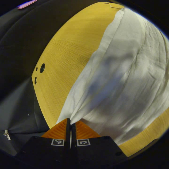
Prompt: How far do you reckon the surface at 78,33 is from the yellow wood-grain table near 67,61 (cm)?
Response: About 13.2 centimetres.

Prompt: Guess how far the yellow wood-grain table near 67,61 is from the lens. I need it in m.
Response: Roughly 0.222 metres.

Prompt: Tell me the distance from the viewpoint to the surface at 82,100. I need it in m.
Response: That's 0.140 metres.

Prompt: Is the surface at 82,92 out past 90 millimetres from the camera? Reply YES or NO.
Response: YES.

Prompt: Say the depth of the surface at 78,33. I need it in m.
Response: 0.212 metres from the camera.

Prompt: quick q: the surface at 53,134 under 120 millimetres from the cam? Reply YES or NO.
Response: YES.

